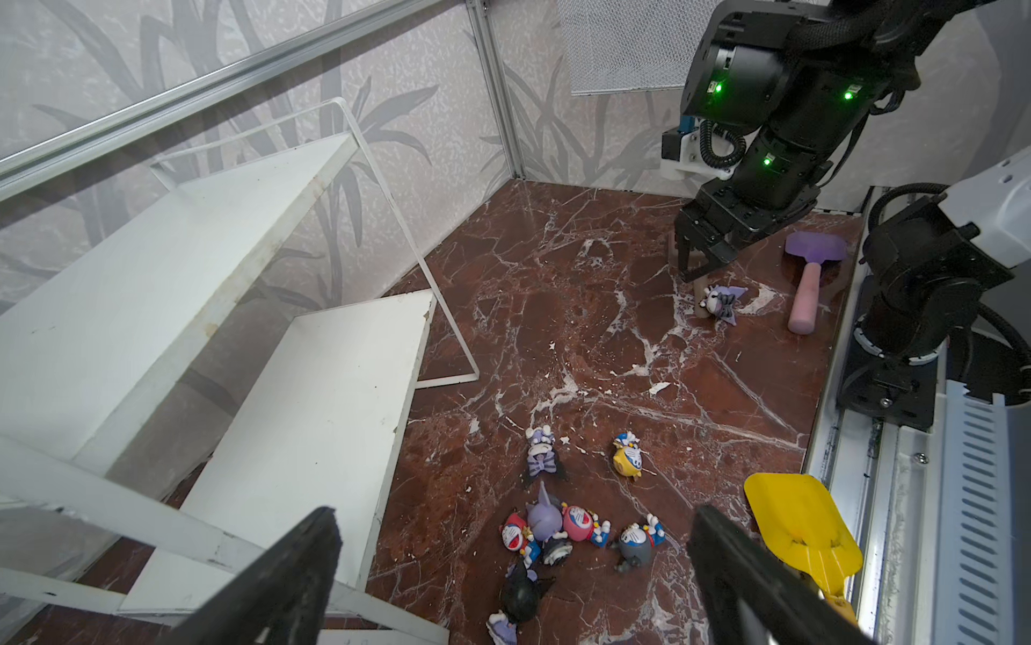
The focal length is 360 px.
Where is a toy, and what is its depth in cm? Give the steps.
Pixel: (628, 451)
Edges: (627, 432), (627, 476)
Size in the image = 476 - 432 = 44 px
True size ~ 4.5 cm
Distance = focal length * true size / size in the image = 360 * 4.5 / 44 = 36.8 cm
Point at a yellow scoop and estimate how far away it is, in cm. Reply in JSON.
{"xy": [803, 529], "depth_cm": 30.5}
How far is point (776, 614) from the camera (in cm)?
6.4
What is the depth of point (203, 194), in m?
0.30
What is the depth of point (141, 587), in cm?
27.7
